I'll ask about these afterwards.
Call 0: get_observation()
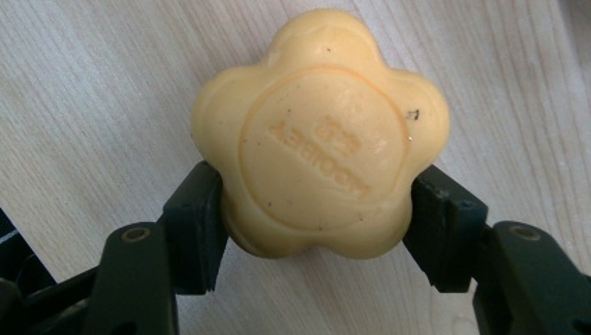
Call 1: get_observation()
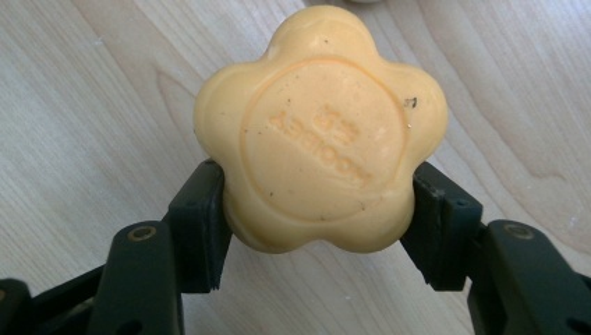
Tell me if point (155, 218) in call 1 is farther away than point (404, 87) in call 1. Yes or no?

Yes

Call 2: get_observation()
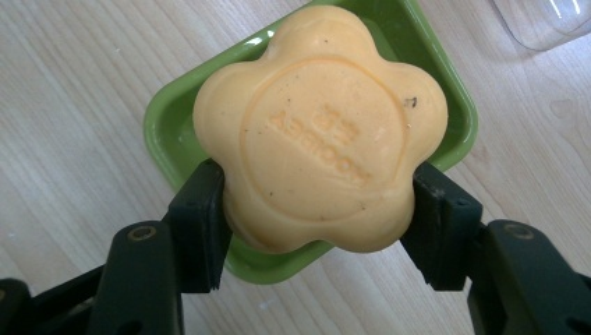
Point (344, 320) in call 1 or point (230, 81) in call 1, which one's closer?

Pretty sure it's point (230, 81) in call 1.

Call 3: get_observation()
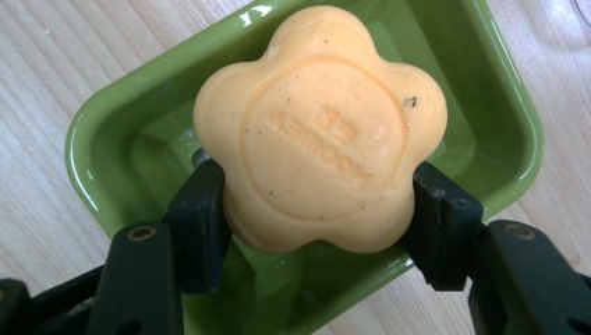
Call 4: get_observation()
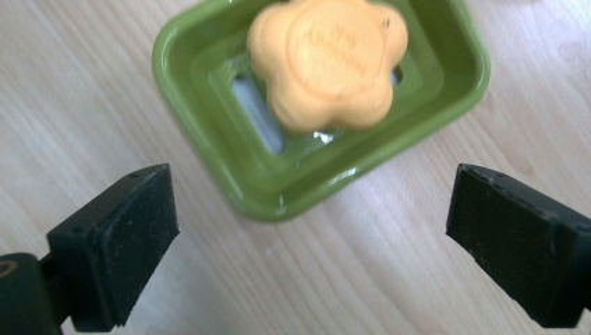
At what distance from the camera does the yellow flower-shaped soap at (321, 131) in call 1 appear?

The camera is 6.9 centimetres from the yellow flower-shaped soap at (321, 131) in call 1.

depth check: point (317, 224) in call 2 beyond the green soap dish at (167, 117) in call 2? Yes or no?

No

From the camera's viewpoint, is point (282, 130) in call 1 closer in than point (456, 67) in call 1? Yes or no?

Yes

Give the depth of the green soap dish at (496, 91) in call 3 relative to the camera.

Close to 8.6 centimetres.

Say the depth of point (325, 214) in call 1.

I'd estimate 7.3 centimetres.

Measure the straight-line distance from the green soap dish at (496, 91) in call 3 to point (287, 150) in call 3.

It comes to 6.5 centimetres.

